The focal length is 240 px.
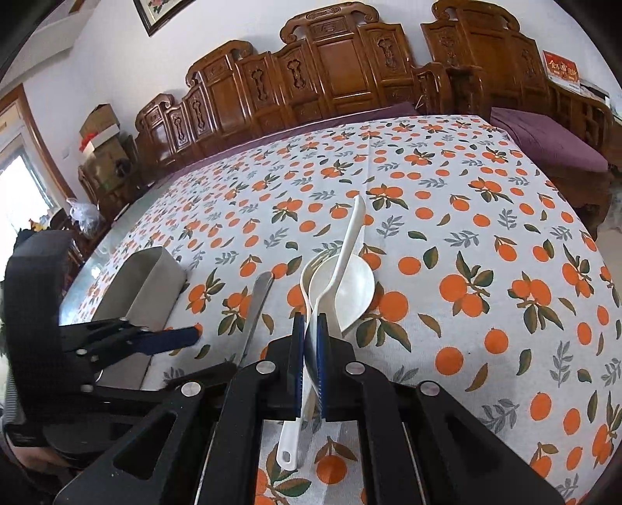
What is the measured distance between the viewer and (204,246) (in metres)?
0.344

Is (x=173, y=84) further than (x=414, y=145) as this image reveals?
Yes

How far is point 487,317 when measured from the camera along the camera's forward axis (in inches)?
5.69

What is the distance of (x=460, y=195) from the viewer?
0.795 ft

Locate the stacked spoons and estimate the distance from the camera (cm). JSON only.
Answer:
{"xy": [350, 289], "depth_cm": 19.4}

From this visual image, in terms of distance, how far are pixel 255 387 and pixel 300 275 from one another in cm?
15.2

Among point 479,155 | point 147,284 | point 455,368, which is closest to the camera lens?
point 455,368

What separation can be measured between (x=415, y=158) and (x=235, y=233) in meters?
0.302

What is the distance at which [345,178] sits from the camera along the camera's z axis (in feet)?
1.131

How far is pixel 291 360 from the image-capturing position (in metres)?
0.085

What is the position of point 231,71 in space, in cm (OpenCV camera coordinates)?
(-45.7, -112.0, 101.7)

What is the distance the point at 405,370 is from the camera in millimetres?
146

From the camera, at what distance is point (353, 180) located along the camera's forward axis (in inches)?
13.11

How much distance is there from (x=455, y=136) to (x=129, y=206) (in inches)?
75.63

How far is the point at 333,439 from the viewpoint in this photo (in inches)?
4.99

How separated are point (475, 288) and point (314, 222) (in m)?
0.197

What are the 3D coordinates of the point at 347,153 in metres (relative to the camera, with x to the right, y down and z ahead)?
(0.070, -0.203, 0.412)

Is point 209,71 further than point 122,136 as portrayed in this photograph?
No
